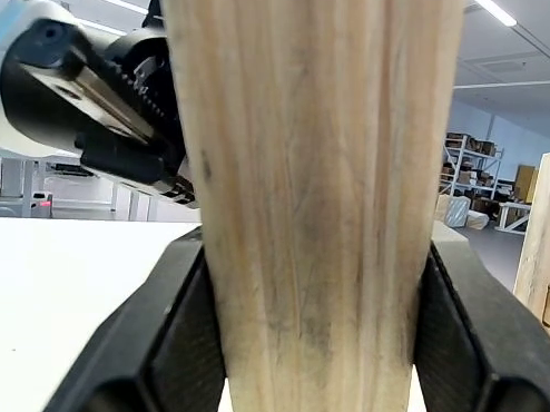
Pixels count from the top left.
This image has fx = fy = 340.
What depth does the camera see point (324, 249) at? Roughly 64 mm from the viewpoint.
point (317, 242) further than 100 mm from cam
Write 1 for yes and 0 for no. 0
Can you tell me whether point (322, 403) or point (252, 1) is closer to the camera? Point (252, 1) is closer.
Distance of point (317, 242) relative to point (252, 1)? Approximately 43 mm.
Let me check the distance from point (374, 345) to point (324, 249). 25 mm or so.
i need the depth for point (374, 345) Maybe 71 mm.
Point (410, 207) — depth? Estimated at 61 mm.
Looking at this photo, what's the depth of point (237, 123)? I'd estimate 61 mm.
